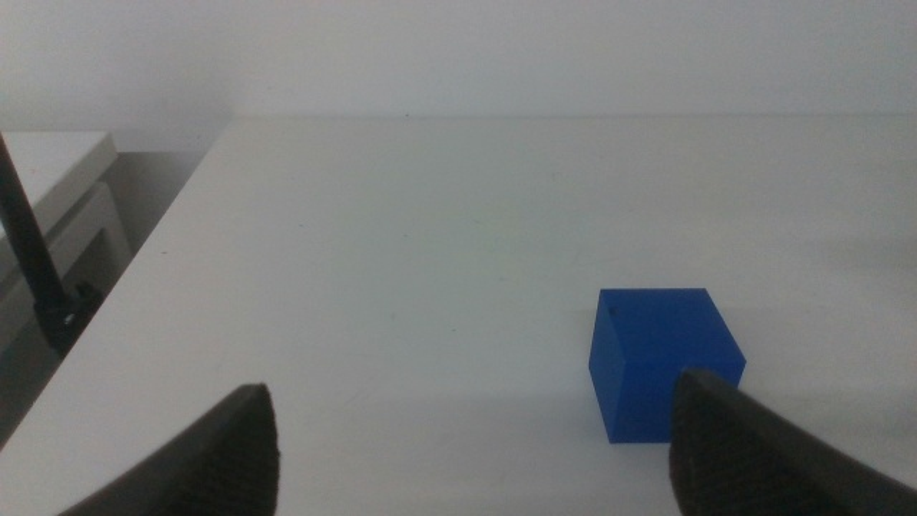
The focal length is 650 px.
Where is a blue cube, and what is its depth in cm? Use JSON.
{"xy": [662, 363], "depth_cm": 26.6}
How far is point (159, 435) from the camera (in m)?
0.30
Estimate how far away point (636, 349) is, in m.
0.27
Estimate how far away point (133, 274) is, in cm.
40.8
